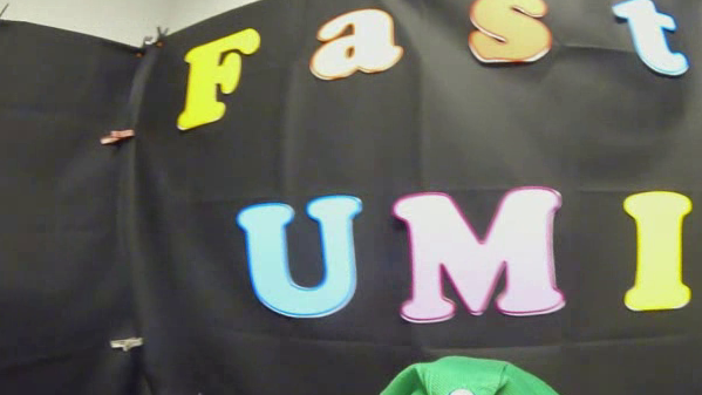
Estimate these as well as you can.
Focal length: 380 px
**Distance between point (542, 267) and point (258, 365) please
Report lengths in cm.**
75.3

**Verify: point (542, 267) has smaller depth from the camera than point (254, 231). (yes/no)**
Yes.

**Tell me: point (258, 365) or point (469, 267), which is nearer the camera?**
point (469, 267)

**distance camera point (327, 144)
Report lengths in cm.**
90.3

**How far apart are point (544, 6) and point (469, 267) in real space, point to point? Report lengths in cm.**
77.2

